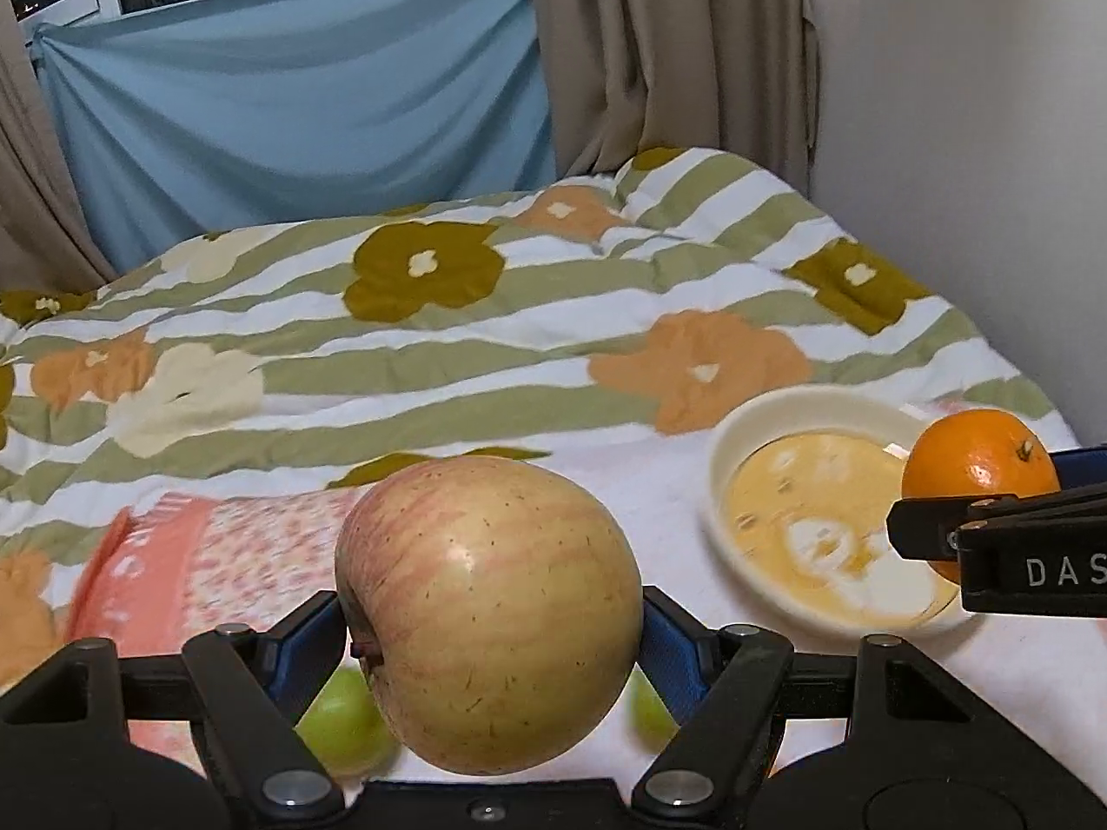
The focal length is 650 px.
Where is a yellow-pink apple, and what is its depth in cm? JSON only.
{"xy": [491, 594], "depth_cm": 11.0}
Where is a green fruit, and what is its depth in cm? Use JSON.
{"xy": [341, 727], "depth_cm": 25.9}
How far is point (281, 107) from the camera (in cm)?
128.3
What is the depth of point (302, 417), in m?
0.812
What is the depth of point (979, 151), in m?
0.794
